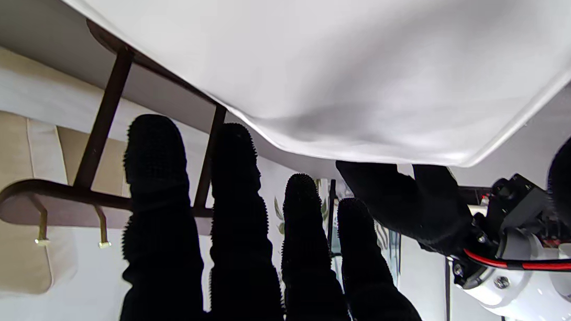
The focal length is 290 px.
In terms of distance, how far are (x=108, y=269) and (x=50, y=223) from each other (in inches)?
8.69

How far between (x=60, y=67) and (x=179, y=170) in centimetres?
43.6

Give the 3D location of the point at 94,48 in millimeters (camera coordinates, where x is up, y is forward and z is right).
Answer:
(130, 330, -222)

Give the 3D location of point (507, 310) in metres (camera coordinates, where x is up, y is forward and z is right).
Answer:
(-0.126, 0.238, 0.186)

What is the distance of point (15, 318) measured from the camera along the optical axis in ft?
1.114

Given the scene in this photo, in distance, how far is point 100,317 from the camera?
428mm

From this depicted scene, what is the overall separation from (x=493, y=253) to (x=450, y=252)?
0.032 m

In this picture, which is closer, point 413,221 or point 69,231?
point 413,221

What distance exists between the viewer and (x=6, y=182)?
0.350 metres

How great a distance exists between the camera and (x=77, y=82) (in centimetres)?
42.8

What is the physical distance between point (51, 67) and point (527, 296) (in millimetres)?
598

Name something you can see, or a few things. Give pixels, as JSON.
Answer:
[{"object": "pouch", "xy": [341, 44]}]

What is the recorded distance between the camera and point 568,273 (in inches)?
8.31

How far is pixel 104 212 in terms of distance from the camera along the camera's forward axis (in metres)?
0.277

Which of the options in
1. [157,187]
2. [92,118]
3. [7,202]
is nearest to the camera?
[157,187]

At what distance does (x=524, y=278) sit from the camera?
22.3cm

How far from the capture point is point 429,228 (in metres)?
0.248
